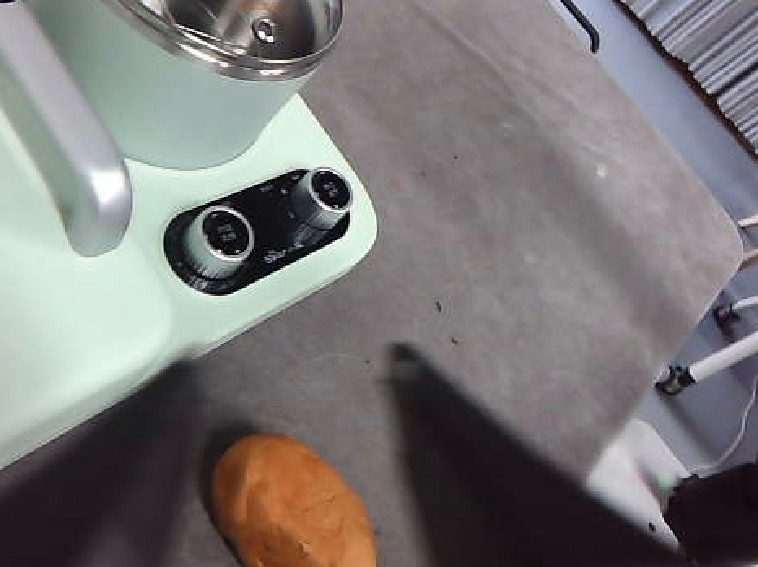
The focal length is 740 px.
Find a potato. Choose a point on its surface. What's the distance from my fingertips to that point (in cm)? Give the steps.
Where the fingertips would meet: at (301, 369), depth ≈ 12.3 cm
Potato: at (295, 510), depth ≈ 34.5 cm
Ahead = object depth − fingertip depth = 34.5 − 12.3 = 22.2 cm
Right of the fingertips ≈ -0.1 cm
Down from the fingertips ≈ 11.9 cm
Total distance = √(ahead² + right² + down²) = √(22.2² + (-0.1)² + 11.9²) = 25.2 cm
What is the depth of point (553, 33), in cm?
89.4
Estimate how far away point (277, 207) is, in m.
0.427
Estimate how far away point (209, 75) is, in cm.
34.5
